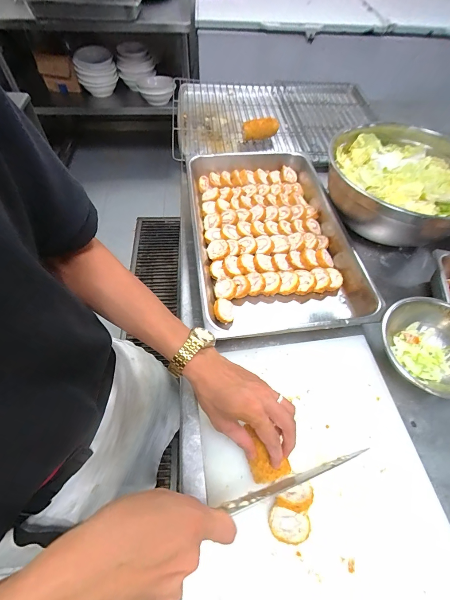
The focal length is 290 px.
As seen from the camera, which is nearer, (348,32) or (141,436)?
(141,436)

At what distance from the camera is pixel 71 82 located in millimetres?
2010

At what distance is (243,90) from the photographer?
1.112 m

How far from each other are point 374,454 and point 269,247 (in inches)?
16.42

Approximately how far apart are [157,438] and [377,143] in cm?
88.7

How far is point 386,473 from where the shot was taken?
0.409 m

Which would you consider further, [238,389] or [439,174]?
[439,174]

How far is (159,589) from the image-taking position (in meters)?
0.223

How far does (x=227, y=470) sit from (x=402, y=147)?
0.845 metres

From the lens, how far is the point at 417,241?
0.608 m

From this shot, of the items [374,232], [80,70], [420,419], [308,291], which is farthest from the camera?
[80,70]

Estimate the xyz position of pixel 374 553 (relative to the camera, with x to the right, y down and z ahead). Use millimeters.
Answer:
(188, 319, 359)

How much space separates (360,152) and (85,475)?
2.788ft

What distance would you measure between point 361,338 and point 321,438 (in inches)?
7.86

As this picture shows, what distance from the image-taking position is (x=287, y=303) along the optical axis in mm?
585

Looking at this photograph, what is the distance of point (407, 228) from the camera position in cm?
57.4

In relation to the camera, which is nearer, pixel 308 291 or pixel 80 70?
pixel 308 291

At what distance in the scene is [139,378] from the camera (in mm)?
465

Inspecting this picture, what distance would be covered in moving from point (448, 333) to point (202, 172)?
26.12 inches

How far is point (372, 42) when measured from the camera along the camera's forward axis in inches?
71.09

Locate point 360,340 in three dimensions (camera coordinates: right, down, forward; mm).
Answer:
(250, 74, 526)

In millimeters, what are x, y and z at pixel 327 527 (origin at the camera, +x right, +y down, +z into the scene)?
(132, 291, 365)

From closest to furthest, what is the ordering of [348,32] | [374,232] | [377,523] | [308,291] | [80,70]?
[377,523], [308,291], [374,232], [348,32], [80,70]
